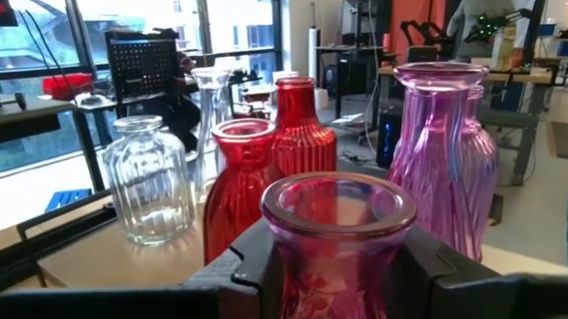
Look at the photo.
At what distance from the camera does the taller pink ribbed vases at (455,155) appear (m)? -> 0.13 m
At what distance from the camera does pixel (533,88) appear (m)? -> 2.44 m
Would you say pixel (385,47) sits under 5 m away from the camera? Yes or no? -> Yes
What distance is pixel (30,210) from the camera at (m)? -> 2.22 m
Need the farther of pixel (444,164) and pixel (527,223) from the camera. -> Pixel (527,223)
Give the depth of pixel (237,73) relative to the camera. [m] -> 2.86 m
How far from the camera would you say pixel (135,273) is (m)? -> 0.24 m
